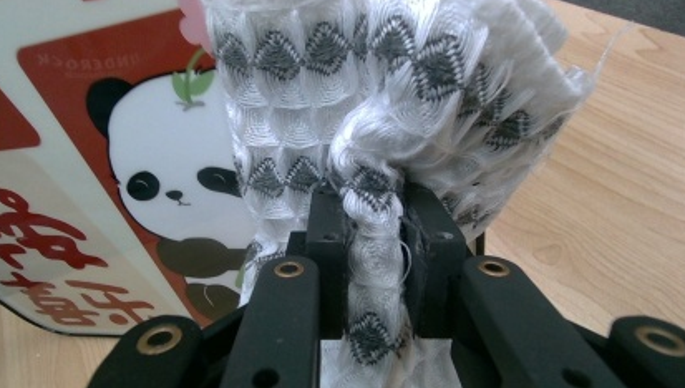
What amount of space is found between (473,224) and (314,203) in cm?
4.7

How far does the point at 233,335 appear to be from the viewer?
0.222 feet

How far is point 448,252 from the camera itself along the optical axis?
7.4 centimetres

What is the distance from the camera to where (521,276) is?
68 millimetres

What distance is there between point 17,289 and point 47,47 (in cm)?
19.0

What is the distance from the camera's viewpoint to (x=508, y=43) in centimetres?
7.3

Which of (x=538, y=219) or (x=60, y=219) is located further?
(x=538, y=219)

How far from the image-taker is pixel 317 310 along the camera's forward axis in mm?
60

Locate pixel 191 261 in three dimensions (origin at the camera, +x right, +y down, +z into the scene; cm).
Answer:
(-7.0, 3.1, 16.7)

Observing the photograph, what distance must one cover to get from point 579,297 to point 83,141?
23.5 centimetres

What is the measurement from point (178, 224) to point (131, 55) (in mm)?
72

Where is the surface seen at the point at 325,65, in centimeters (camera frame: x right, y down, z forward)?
(-0.4, -2.9, 8.2)

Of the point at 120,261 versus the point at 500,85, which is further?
the point at 120,261

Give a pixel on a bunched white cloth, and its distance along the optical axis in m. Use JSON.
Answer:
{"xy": [380, 103], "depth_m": 0.079}

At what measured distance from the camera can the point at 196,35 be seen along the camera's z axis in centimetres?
8.0

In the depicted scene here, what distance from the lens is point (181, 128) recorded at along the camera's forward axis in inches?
4.68

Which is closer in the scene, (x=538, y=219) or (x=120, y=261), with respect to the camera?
(x=120, y=261)

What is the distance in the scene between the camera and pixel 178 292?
0.618 feet
